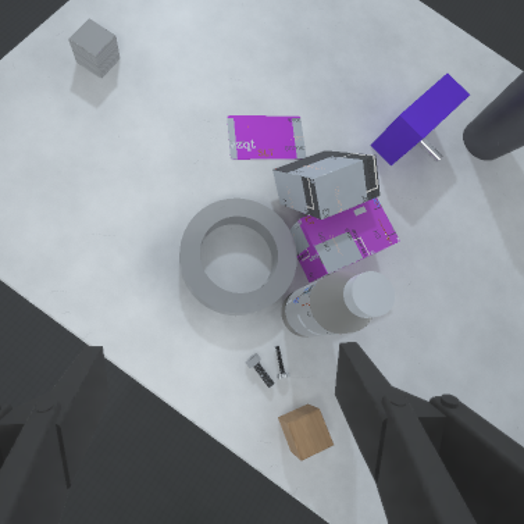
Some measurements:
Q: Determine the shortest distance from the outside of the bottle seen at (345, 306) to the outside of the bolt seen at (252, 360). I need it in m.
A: 0.04
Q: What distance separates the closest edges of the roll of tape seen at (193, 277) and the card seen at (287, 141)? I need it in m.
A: 0.05
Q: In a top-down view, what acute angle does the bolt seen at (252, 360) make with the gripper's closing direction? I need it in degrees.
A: 54
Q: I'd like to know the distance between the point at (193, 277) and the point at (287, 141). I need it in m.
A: 0.19
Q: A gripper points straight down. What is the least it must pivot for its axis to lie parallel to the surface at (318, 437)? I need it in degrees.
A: 90
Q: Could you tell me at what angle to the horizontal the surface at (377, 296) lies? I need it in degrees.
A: 0
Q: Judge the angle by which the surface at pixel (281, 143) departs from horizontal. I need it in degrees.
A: 0
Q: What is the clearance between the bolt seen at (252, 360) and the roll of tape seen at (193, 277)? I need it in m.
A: 0.04
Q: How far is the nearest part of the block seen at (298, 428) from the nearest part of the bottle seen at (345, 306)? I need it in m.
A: 0.06
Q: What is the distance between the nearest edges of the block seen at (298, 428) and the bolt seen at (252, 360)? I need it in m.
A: 0.03
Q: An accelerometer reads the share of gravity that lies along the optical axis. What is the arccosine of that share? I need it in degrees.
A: 19
